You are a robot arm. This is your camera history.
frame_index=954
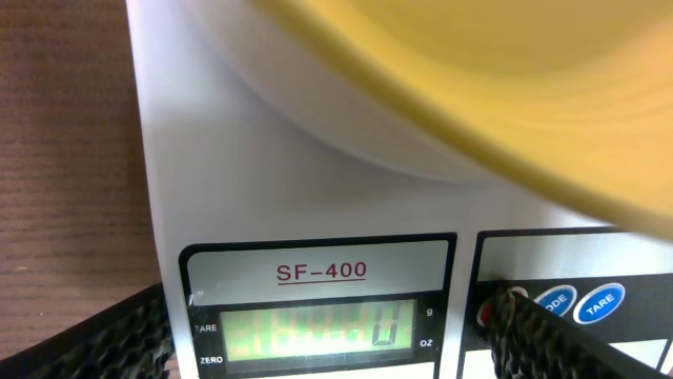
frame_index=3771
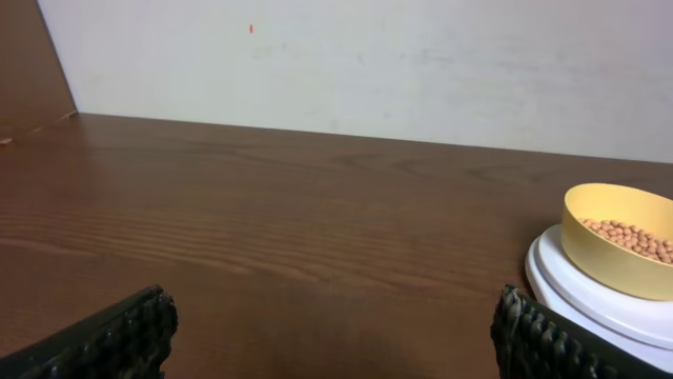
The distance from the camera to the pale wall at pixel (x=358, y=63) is 547 millimeters.
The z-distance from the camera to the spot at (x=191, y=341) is 257 millimeters.
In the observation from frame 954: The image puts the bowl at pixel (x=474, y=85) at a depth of 83 millimeters.
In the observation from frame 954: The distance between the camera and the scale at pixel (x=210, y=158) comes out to 75 millimeters.
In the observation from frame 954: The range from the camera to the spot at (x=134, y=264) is 101 millimeters.
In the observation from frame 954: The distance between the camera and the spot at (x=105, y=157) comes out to 94 millimeters.
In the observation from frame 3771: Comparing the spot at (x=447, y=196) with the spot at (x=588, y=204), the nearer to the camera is the spot at (x=588, y=204).
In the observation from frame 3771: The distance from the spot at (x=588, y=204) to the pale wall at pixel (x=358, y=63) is 374 millimeters.
